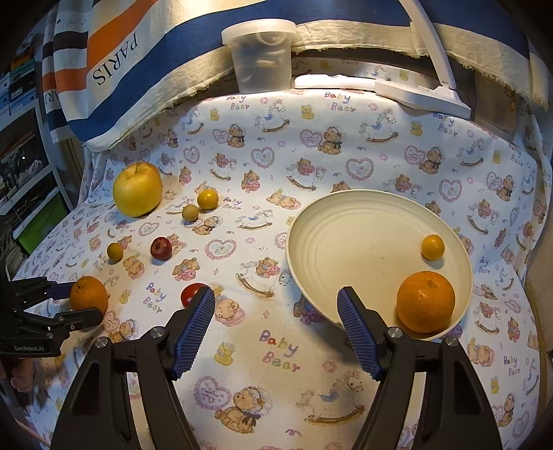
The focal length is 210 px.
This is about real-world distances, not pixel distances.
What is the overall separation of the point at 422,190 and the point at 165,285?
0.323 metres

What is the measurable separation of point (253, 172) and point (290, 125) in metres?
0.093

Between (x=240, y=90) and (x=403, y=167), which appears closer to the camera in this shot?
(x=403, y=167)

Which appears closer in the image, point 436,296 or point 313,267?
point 436,296

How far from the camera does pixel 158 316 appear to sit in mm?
163

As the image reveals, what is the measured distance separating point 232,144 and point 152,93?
0.155 metres

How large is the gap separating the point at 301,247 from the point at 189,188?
236mm

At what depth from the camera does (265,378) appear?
124 millimetres

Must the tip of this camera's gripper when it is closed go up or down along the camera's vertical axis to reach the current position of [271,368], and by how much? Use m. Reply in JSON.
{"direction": "down", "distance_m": 0.060}

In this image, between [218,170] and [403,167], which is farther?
[218,170]

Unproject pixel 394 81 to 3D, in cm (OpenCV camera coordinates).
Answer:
(18.4, -23.7, 22.8)

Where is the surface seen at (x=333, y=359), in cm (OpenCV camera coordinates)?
(4.1, 9.1, 13.1)

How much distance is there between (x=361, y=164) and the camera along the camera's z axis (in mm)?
240

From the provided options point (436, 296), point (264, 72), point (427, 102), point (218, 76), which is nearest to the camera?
point (436, 296)

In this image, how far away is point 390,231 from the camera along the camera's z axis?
219mm

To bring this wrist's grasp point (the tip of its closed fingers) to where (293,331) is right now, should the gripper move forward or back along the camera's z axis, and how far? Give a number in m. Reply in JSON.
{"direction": "forward", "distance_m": 0.023}

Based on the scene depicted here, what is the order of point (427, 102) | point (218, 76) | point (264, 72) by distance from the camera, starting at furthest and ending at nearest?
point (218, 76)
point (264, 72)
point (427, 102)

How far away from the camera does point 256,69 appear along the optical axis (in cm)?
21.4

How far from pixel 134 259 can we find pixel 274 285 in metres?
0.178

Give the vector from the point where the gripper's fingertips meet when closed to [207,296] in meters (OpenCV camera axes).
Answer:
(-0.036, -0.005, -0.029)

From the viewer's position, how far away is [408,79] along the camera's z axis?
0.217 metres

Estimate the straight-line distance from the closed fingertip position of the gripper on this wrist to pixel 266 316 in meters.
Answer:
0.047

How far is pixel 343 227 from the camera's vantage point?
0.231 m

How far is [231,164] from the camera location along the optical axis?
30.7cm

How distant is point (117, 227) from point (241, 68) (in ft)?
1.004

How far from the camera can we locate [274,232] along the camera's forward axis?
24.0 cm

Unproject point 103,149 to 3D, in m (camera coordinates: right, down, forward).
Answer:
(-0.339, -0.166, 0.287)
